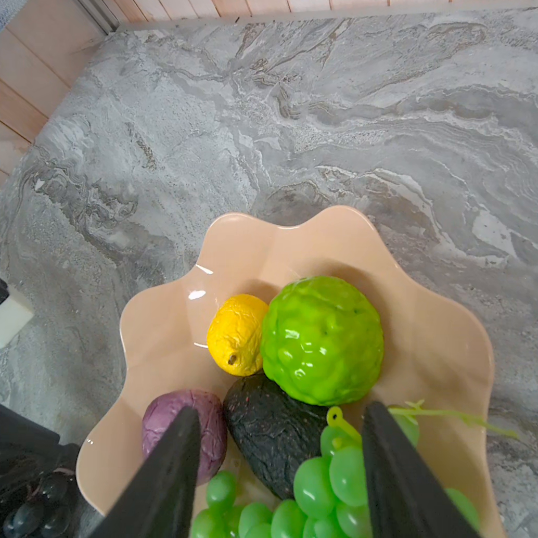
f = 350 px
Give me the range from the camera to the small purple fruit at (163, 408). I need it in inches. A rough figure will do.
8 inches
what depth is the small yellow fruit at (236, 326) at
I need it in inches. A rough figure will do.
9 inches
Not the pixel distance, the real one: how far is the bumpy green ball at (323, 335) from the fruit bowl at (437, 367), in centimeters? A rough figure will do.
7 centimeters
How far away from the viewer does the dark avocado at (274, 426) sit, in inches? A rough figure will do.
8 inches
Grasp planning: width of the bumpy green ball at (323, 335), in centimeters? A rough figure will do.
7 centimeters
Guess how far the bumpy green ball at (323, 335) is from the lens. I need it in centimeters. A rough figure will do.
18 centimeters
